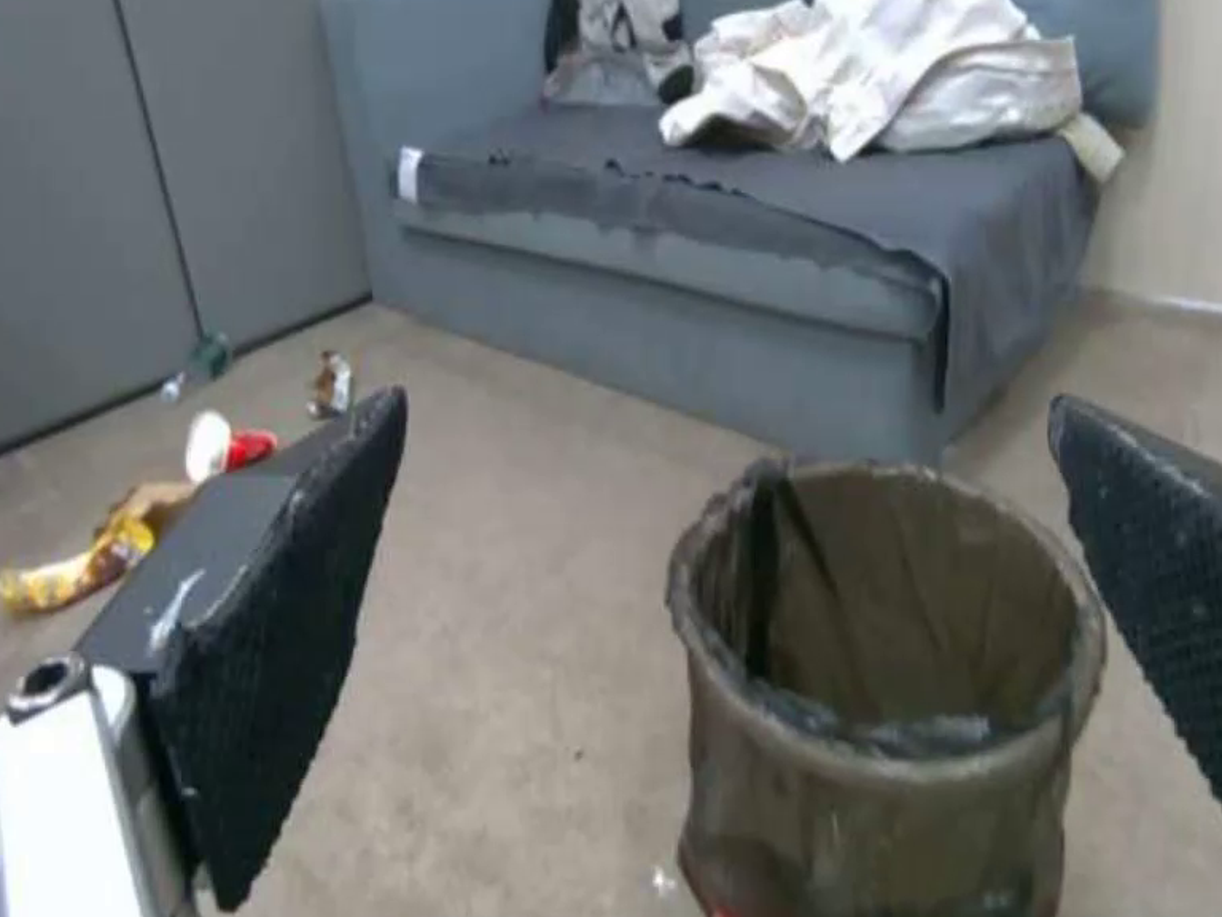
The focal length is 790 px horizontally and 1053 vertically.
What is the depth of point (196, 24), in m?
1.608
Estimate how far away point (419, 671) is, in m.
0.898
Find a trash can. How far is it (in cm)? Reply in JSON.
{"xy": [888, 702], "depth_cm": 63.1}
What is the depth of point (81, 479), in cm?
137.6
